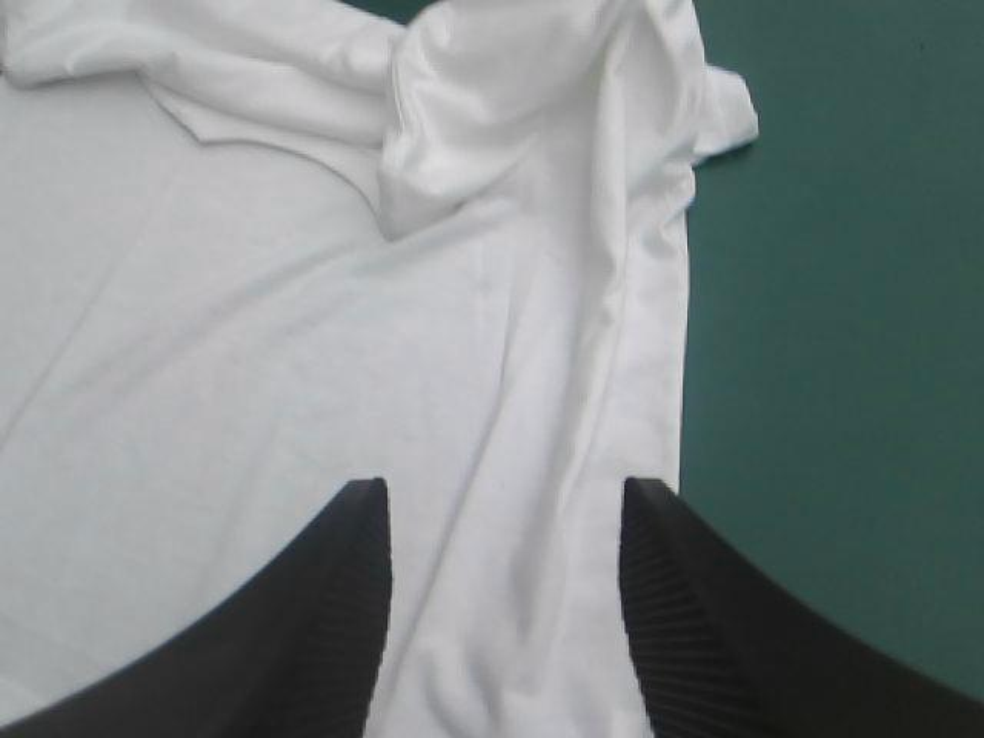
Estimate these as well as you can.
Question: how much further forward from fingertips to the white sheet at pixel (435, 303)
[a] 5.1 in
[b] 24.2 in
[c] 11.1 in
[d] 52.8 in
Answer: [c]

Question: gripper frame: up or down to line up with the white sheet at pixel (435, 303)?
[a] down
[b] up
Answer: [a]

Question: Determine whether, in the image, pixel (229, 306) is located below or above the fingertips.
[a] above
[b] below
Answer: [a]

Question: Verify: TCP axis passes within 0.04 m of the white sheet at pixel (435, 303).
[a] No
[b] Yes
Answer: [a]

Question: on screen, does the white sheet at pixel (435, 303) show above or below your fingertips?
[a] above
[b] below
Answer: [a]

